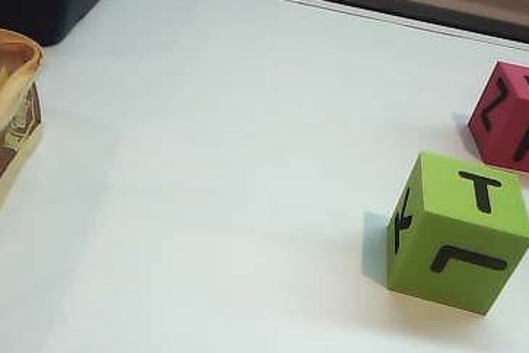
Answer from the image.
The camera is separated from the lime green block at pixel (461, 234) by 0.292 metres.
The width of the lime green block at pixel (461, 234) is 0.064 metres.
